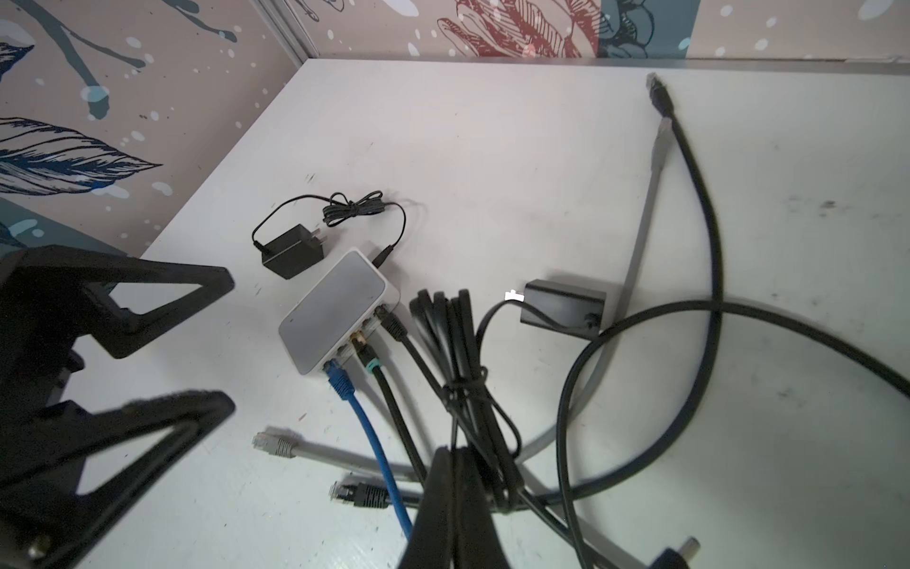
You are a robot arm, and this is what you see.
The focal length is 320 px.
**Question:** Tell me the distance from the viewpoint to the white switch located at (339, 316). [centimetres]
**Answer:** The camera is 27.6 centimetres from the white switch located at (339, 316).

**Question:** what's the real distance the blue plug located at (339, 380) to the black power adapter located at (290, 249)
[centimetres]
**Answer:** The distance is about 14.4 centimetres.

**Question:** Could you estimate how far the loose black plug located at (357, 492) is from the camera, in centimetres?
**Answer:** It's 22.2 centimetres away.

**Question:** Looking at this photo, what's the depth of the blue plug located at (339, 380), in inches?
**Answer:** It's about 10.0 inches away.

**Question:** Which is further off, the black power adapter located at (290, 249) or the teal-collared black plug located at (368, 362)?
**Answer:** The black power adapter, by depth.

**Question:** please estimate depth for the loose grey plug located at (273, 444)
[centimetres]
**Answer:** About 26.4 centimetres.

